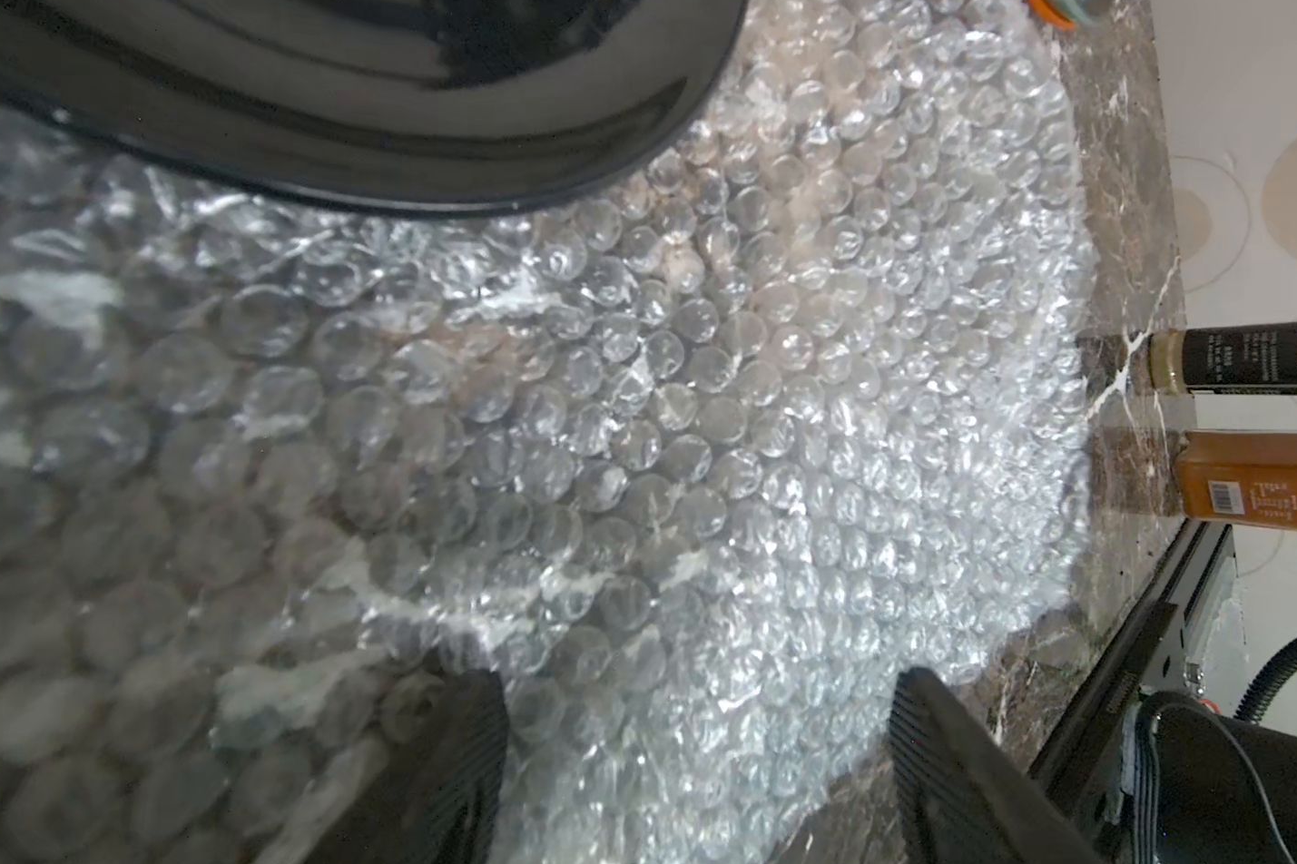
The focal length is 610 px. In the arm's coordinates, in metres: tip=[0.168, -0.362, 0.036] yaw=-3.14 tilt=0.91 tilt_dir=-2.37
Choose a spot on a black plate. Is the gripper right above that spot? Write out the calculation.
Black plate: at (219, 43)
Going straight down, the gripper lands at: (601, 659)
Gap right in the picture ≈ -0.063 m
Gap up in the picture ≈ 0.087 m
Picture right, in the arm's axes = (cos(yaw), sin(yaw)) = (cos(-3.14), sin(-3.14)) = (-1.000, -0.002)
Picture up, in the arm's axes = (-sin(yaw), cos(yaw)) = (0.002, -1.000)
Move = gap right × picture right + gap up × picture up = -0.063 × (-1.000, -0.002) + 0.087 × (0.002, -1.000) = (0.063, -0.087) m
New position = tip + move = (0.168, -0.362) + (0.063, -0.087) = (0.231, -0.449) m
Length of the move = √(0.063² + (-0.087)²) = 0.107 m
Lined up (within 0.02 m)? 0.107 ≥ 0.02, so no
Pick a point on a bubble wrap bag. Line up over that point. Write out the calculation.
Bubble wrap bag: at (654, 446)
Going straight down, the gripper lands at: (601, 659)
Gap right in the picture ≈ 0.011 m
Gap up in the picture ≈ 0.037 m
Picture right, in the arm's axes = (cos(yaw), sin(yaw)) = (cos(-3.14), sin(-3.14)) = (-1.000, -0.002)
Picture up, in the arm's axes = (-sin(yaw), cos(yaw)) = (0.002, -1.000)
Move = gap right × picture right + gap up × picture up = 0.011 × (-1.000, -0.002) + 0.037 × (0.002, -1.000) = (-0.011, -0.037) m
New position = tip + move = (0.168, -0.362) + (-0.011, -0.037) = (0.157, -0.399) m
Length of the move = √((-0.011)² + (-0.037)²) = 0.039 m
Already lined up (within 0.02 m)? 0.039 ≥ 0.02, so no
